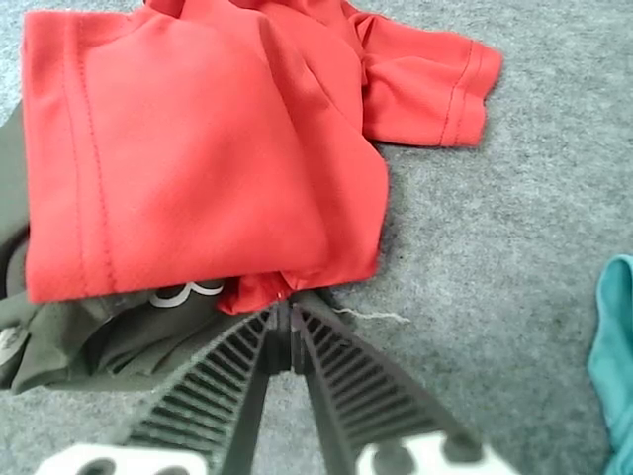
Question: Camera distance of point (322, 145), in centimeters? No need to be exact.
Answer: 19

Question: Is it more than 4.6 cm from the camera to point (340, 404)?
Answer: yes

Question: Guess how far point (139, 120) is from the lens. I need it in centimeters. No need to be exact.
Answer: 13

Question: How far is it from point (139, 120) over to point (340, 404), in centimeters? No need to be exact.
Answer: 10

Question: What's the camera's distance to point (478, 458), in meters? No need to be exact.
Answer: 0.07

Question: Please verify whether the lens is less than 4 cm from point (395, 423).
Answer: no

